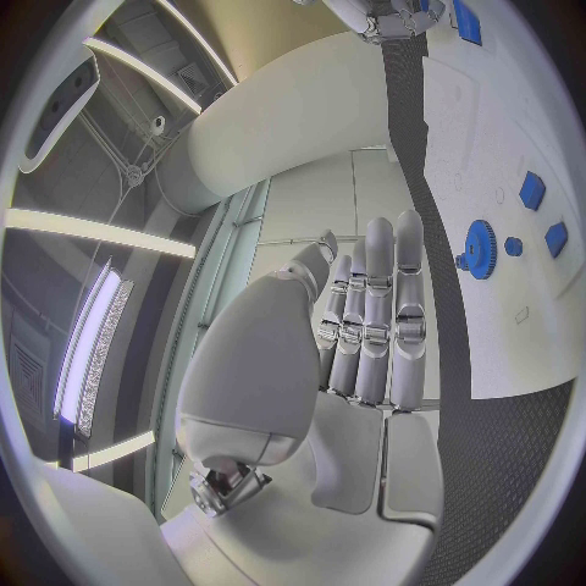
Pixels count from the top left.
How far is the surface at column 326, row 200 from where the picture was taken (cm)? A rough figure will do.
131cm
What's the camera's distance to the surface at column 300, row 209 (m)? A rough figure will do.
1.37m
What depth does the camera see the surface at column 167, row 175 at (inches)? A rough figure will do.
48in
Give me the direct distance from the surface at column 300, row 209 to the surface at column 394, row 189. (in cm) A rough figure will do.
83cm
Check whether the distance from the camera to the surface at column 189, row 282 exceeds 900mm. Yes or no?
Yes
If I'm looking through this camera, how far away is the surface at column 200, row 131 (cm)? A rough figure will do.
100cm
